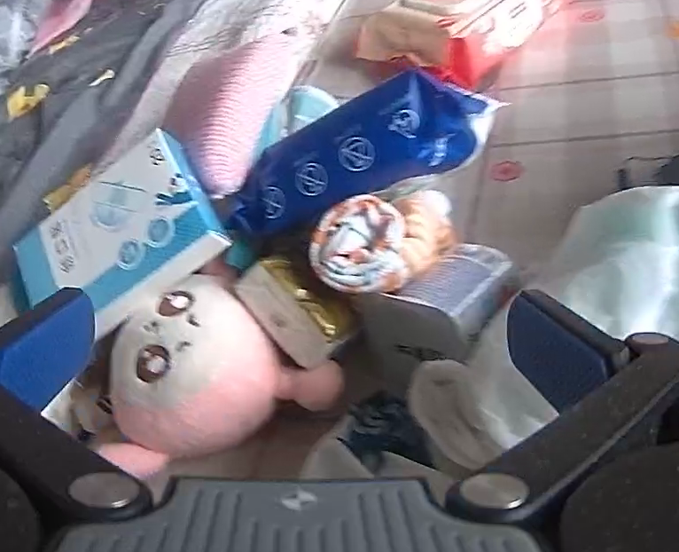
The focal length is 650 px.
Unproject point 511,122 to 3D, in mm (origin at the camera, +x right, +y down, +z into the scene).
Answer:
(126, -107, 460)

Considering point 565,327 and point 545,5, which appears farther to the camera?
point 545,5

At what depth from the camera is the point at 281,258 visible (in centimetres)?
32.1

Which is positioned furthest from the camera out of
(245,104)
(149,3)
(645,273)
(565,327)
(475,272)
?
(149,3)

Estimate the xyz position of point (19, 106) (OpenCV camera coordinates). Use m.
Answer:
(-0.396, -0.197, 0.734)

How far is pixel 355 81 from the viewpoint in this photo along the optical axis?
1.826ft

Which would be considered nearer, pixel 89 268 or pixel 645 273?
pixel 645 273

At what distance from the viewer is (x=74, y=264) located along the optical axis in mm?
321

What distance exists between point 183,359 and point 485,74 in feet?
1.139

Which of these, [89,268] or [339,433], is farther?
[89,268]

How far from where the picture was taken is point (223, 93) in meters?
0.337

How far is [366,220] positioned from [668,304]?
5.63 inches

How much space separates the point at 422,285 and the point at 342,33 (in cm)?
40.4

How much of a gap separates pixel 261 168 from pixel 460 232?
0.135 m

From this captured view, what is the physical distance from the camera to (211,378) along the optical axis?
0.980 feet

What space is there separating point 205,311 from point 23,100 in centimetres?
58.2

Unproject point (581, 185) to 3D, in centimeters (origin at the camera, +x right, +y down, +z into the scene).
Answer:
(15.2, -5.2, 39.4)

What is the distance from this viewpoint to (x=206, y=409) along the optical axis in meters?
0.300

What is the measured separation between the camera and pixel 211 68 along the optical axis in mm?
364

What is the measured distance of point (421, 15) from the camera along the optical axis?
506 mm

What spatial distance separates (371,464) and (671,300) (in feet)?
0.391

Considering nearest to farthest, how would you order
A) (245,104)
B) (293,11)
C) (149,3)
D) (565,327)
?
(565,327) < (245,104) < (293,11) < (149,3)

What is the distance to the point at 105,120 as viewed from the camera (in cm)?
59.4
